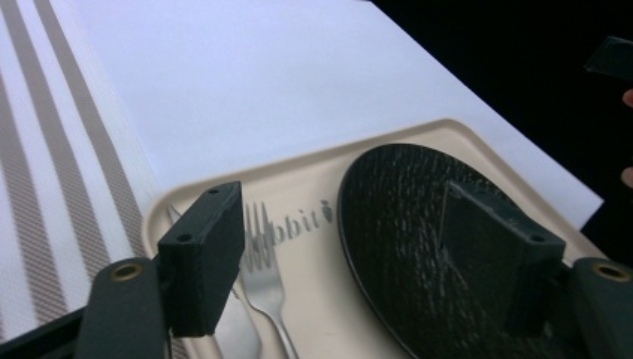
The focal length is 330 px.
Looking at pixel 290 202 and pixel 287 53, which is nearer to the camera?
pixel 290 202

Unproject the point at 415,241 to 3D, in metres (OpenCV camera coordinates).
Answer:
(0.077, 0.048, 0.252)

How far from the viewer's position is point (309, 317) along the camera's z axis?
0.640ft

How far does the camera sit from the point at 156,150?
234mm

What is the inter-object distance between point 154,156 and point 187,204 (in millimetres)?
49

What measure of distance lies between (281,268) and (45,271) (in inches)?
4.88

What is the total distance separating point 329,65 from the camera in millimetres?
408

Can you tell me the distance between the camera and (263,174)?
9.77 inches

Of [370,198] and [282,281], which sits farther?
[370,198]

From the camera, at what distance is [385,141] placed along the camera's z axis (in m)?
0.336

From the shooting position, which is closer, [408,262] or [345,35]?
[408,262]

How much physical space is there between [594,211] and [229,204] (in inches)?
19.85

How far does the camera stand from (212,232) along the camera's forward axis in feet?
0.240

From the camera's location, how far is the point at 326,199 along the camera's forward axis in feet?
0.850

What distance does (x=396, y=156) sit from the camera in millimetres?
293

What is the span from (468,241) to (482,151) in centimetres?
34.9

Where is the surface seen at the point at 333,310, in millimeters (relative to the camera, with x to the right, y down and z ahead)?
(11, 82, 204)

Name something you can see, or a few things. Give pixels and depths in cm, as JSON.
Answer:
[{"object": "fork", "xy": [263, 259], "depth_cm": 20.7}]
